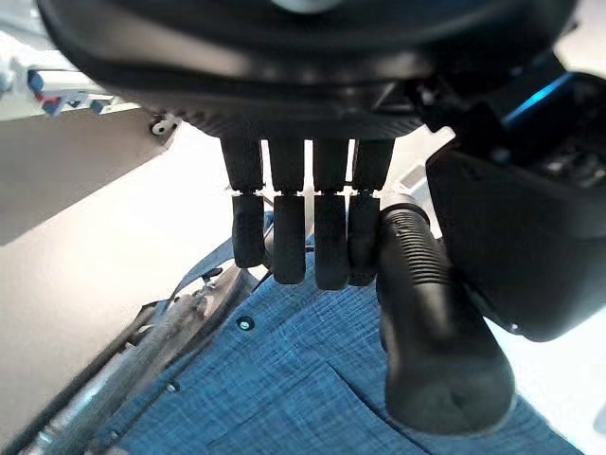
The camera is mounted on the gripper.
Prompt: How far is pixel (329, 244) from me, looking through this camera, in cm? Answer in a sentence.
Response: From the lens, pixel (329, 244) is about 10.5 centimeters away.

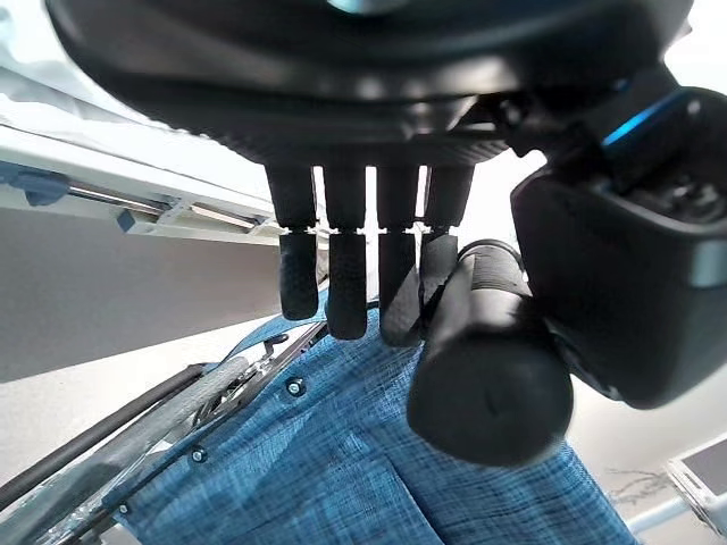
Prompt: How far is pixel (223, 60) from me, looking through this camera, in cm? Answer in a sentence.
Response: From the lens, pixel (223, 60) is about 4.9 centimeters away.

